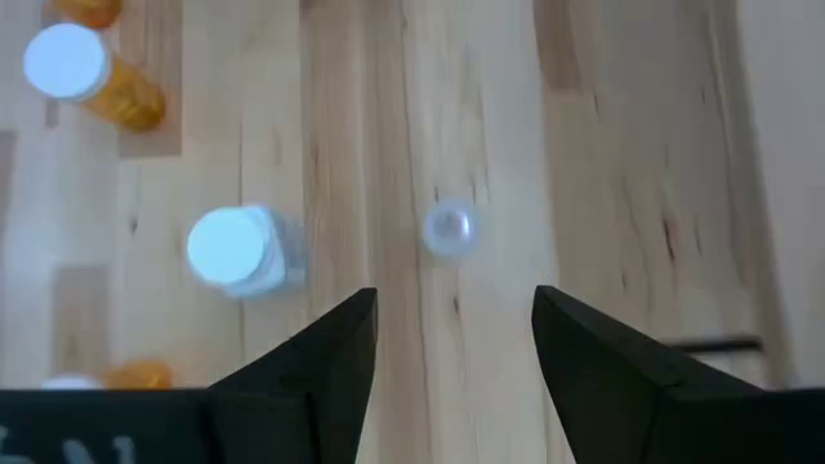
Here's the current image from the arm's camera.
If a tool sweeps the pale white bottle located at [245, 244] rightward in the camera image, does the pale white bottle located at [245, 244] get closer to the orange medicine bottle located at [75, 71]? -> no
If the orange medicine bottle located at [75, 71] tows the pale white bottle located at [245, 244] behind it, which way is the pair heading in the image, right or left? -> left
